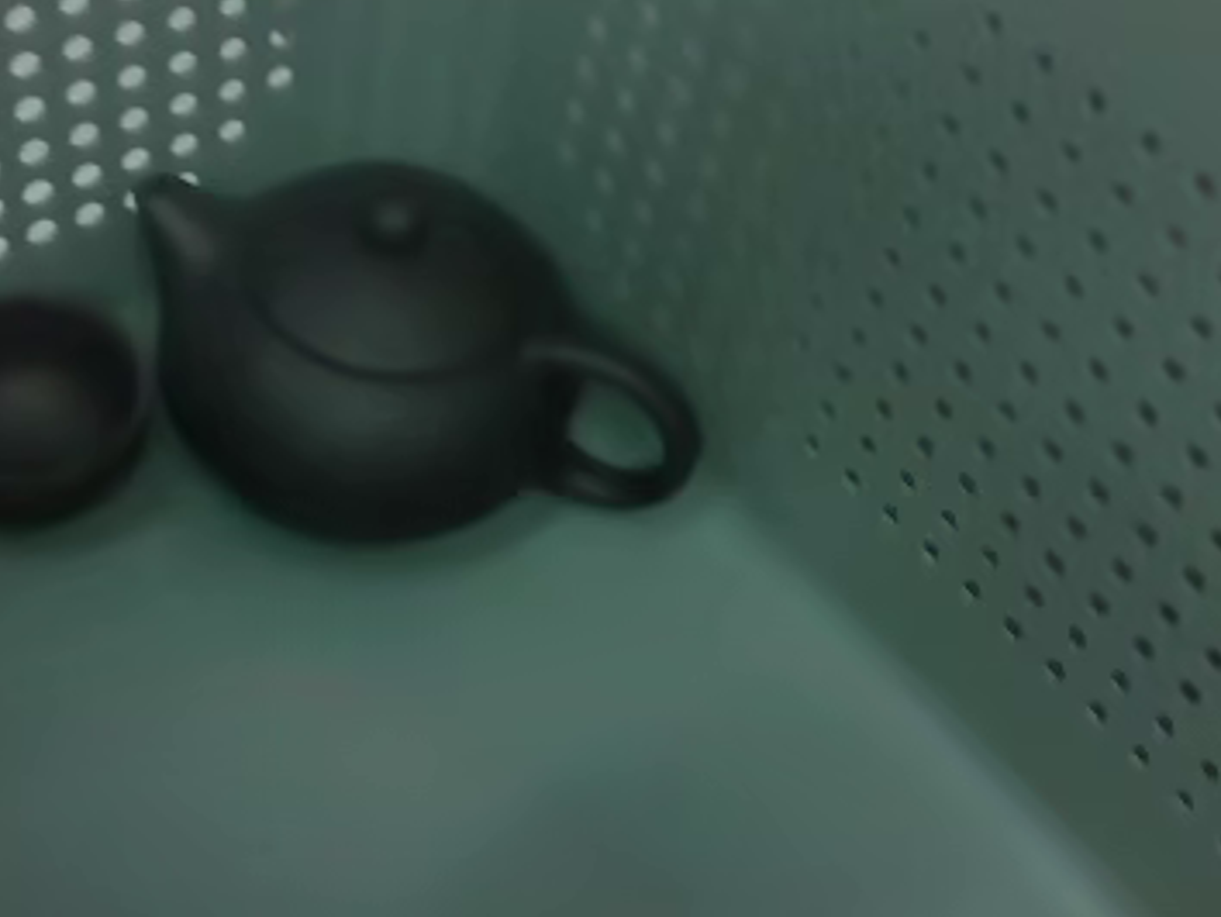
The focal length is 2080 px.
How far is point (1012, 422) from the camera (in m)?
0.342
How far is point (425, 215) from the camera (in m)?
0.390
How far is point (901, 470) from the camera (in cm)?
36.9
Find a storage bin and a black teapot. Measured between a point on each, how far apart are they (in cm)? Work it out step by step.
Storage bin: pixel (757, 870), depth ≈ 36.7 cm
Black teapot: pixel (381, 356), depth ≈ 37.3 cm
Difference across the image ≈ 11.2 cm
Depth difference = 37.3 − 36.7 = 0.6 cm
Distance = √(difference across the image² + depth difference²) = √(11.2² + 0.6²) = 11.2 cm
